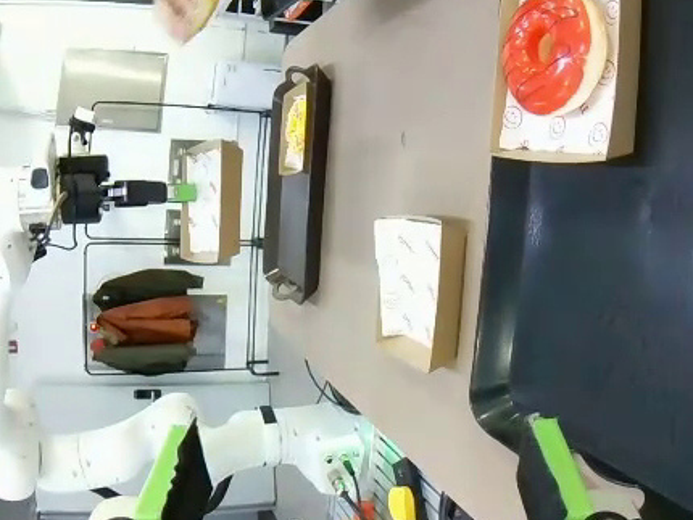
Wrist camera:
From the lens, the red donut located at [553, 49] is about 14.3 in away.
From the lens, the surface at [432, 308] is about 23.4 in away.
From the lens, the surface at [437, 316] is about 21.3 in away.
